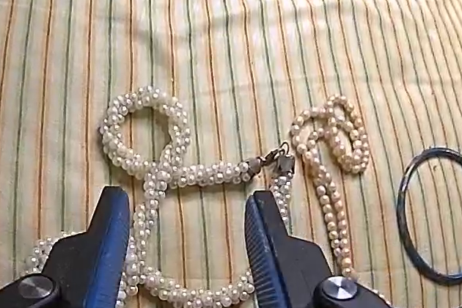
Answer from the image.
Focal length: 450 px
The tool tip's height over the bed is 44 mm.
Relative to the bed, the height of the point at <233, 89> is 0 mm.
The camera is 173 mm above the bed.
